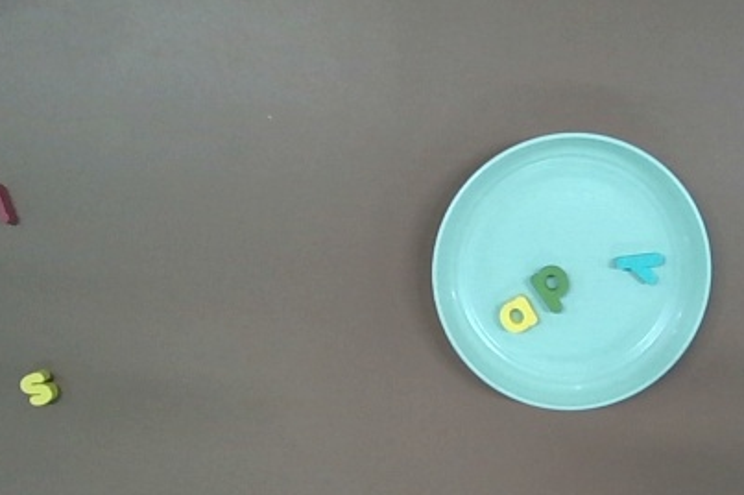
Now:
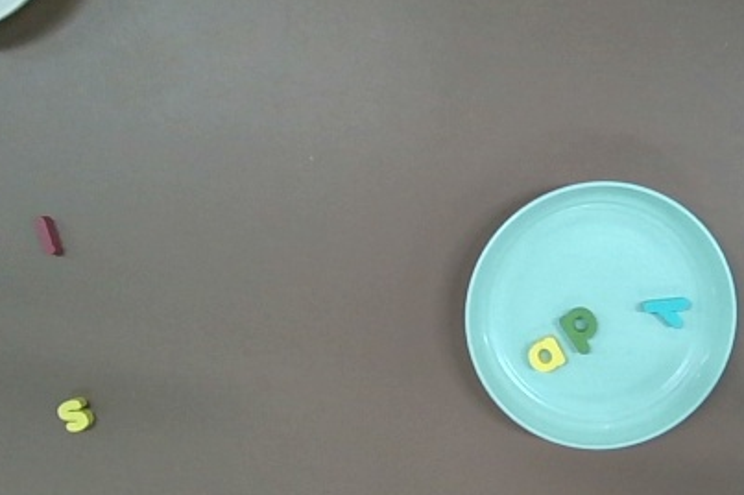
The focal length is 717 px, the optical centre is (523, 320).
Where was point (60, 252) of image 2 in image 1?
[14, 221]
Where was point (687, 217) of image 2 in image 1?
[658, 168]
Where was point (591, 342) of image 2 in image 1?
[564, 301]
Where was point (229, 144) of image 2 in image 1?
[184, 105]
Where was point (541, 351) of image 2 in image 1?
[513, 311]
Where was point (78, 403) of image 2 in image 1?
[41, 376]
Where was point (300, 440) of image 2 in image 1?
[269, 408]
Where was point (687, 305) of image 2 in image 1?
[661, 261]
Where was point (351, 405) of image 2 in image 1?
[320, 371]
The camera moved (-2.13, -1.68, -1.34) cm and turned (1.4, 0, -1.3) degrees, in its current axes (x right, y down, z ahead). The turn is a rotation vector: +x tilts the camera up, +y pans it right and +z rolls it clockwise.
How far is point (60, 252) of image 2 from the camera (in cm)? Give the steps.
Same point in image 1: (14, 221)
Lens distortion: small
Corrected for the turn = (14, 221) rotated by (-1.4, 0, 1.3) degrees = (18, 227)
Parallax in x = 18 − 60 = -42 px
Pixels from centre = 18 − 523 = -505 px
Depth = (focal length × move right − pixels from centre × move ahead) ÷ parallax = (717 × (-2.13) − (-505) × (-1.34)) ÷ (-42) = (-1527.21 − 676.7) ÷ (-42) = -2203.91 ÷ (-42) = 52.5 cm
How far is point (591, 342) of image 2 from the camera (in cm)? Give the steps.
Same point in image 1: (564, 301)
Lens distortion: small
Corrected for the turn = (564, 301) rotated by (-1.4, 0, 1.3) degrees = (564, 319)
Parallax in x = 564 − 591 = -27 px
Pixels from centre = 564 − 523 = 41 px
Depth = (focal length × move right − pixels from centre × move ahead) ÷ parallax = (717 × (-2.13) − 41 × (-1.34)) ÷ (-27) = (-1527.21 − (-54.94)) ÷ (-27) = -1472.27 ÷ (-27) = 54.5 cm
